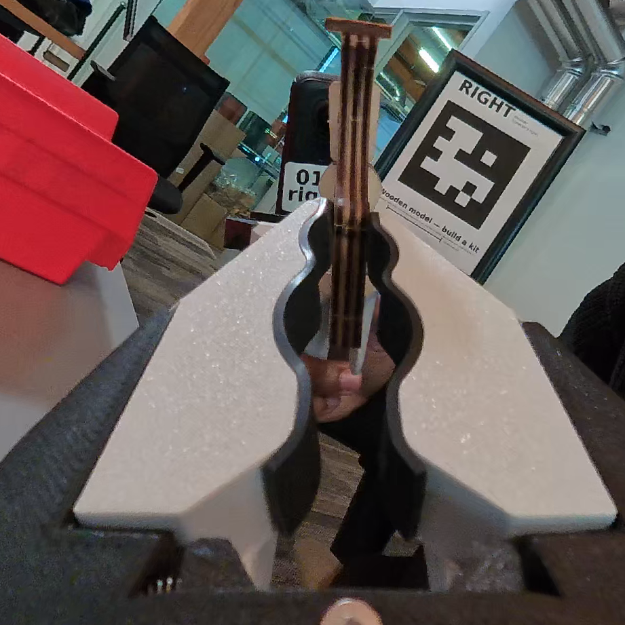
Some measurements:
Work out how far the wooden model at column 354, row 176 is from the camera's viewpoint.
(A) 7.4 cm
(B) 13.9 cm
B
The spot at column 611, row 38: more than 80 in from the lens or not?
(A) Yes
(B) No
A
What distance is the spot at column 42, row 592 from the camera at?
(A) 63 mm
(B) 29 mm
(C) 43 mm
A
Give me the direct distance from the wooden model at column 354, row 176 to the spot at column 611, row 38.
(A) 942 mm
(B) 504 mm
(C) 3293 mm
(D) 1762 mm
C
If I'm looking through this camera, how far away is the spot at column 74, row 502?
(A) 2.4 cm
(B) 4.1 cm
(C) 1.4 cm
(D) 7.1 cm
D
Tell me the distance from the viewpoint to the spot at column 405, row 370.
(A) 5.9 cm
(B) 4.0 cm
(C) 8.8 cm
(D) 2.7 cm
C
